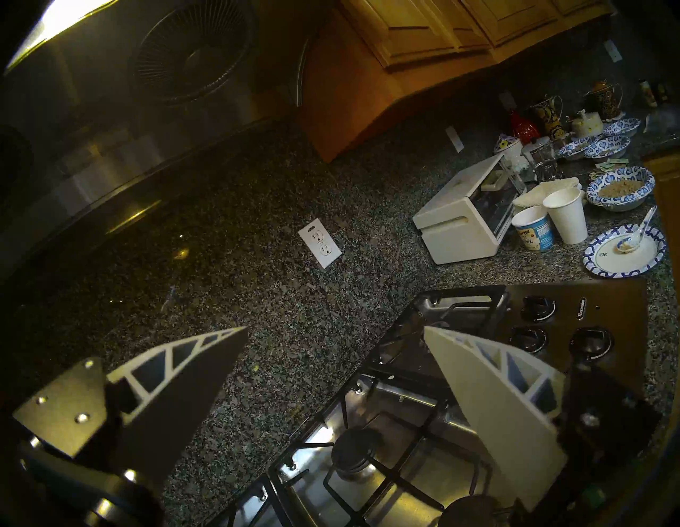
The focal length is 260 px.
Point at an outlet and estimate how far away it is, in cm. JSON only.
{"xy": [315, 235], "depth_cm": 64.7}
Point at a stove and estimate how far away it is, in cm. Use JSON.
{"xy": [390, 454], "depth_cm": 36.3}
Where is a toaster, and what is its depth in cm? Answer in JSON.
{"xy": [463, 224], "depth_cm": 68.5}
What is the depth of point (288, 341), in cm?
57.8
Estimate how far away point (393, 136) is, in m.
0.835
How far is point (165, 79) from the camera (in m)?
0.320
